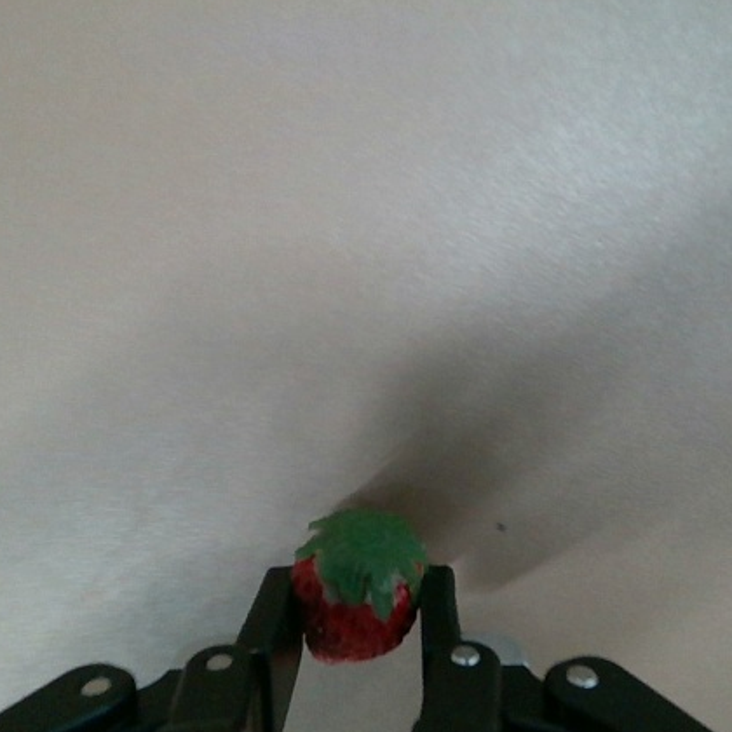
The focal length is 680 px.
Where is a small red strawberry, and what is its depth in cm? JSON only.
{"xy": [361, 563], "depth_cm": 14.1}
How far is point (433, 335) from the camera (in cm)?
16.6
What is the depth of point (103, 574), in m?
0.182
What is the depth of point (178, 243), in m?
0.169
